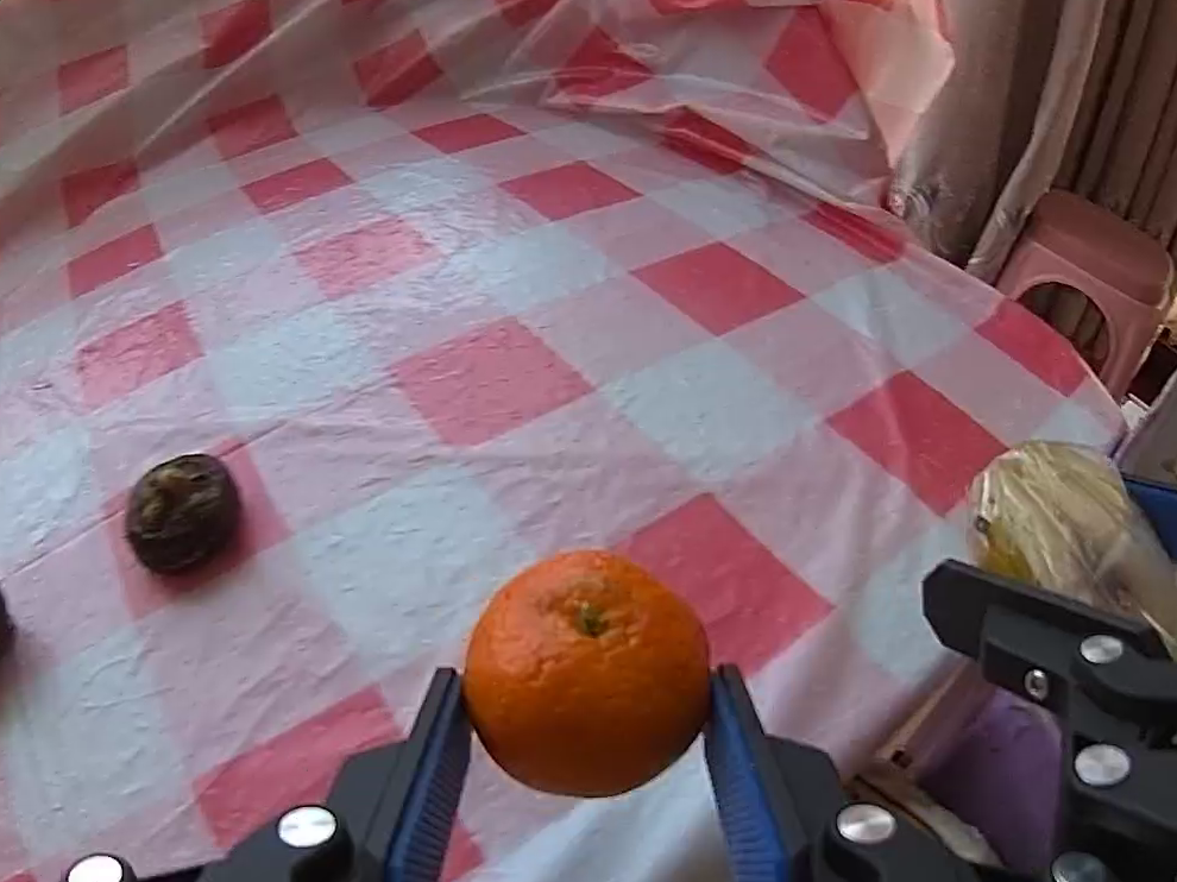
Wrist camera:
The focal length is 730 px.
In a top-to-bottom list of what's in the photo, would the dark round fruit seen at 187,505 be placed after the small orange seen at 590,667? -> no
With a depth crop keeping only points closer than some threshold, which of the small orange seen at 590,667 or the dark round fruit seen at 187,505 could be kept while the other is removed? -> the small orange
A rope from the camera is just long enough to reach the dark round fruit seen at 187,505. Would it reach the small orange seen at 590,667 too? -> yes
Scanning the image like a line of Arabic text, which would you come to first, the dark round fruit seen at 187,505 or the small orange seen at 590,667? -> the small orange
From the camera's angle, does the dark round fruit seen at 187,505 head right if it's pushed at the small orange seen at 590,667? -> yes
